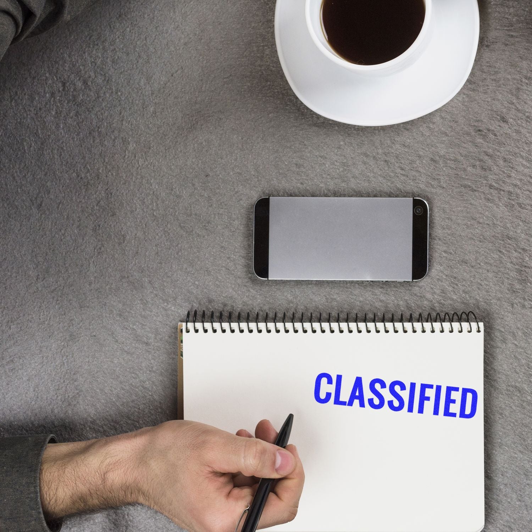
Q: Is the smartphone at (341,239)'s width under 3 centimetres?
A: nope
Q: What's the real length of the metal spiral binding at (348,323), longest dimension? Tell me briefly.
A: It comes to about 20.8 centimetres.
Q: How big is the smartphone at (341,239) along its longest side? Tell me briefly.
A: Best guess, 12.3 centimetres.
